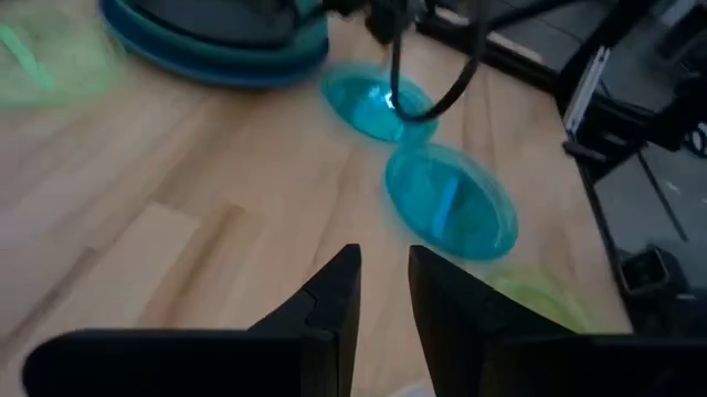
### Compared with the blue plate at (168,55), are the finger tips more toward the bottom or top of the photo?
The finger tips are nearer the bottom of the photo than the blue plate at (168,55).

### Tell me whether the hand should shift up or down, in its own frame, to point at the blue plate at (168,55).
Shift up.

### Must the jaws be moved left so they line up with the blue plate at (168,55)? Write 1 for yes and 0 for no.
1

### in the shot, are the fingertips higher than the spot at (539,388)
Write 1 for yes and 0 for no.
1.

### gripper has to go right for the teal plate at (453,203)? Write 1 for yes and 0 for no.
1

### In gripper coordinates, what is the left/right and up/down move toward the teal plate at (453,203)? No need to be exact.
Move the gripper 4 inches right and 3 inches down.

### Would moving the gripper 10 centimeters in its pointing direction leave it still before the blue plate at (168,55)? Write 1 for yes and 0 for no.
1

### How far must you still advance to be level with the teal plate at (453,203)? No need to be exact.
Close to 11 inches.

